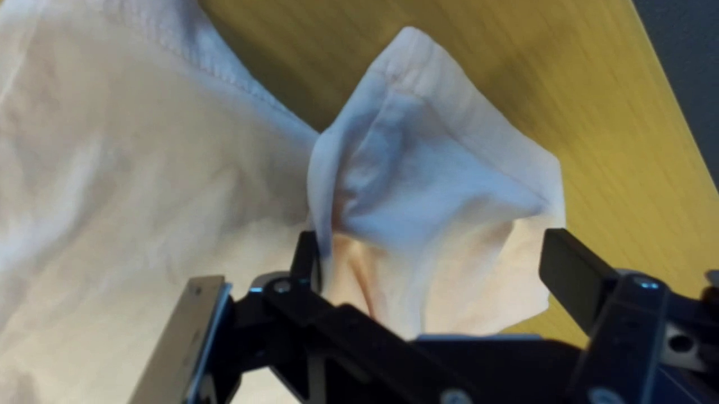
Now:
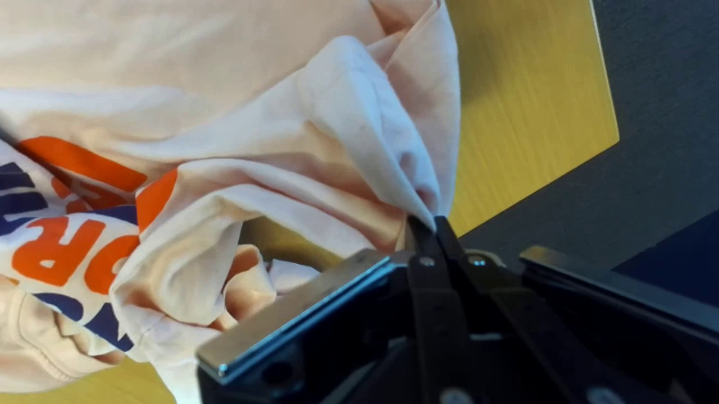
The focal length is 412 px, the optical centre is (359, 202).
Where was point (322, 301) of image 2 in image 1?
on the gripper
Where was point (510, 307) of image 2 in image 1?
on the gripper
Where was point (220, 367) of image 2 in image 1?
on the gripper
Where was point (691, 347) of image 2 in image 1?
on the gripper
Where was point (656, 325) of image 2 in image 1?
on the gripper
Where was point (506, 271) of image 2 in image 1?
on the gripper
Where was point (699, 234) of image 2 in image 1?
out of view
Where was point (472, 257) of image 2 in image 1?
on the gripper
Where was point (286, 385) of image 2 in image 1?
on the gripper
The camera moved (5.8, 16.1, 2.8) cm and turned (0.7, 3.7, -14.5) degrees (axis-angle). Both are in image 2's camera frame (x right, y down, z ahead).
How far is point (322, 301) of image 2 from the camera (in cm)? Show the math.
Match in image 1: it moves with the camera, so can't triangulate
Depth by eye ≈ 10.6 cm
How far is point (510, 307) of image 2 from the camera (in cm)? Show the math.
Match in image 1: it moves with the camera, so can't triangulate
Depth by eye ≈ 9.8 cm
